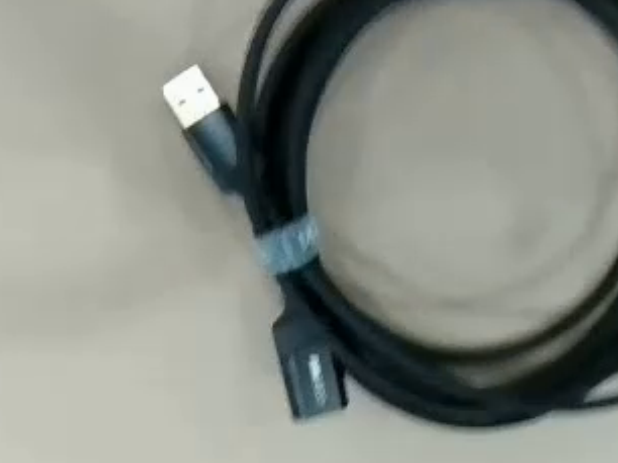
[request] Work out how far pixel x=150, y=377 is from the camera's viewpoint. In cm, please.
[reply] 22.6 cm, roughly.
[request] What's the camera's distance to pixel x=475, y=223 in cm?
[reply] Somewhere near 21.7 cm.
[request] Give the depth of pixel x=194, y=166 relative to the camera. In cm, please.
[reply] Depth: 20.7 cm.
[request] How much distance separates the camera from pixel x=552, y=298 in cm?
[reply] Roughly 22.5 cm from the viewpoint.
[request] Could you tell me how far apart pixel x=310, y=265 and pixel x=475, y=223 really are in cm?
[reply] That's roughly 5.4 cm.
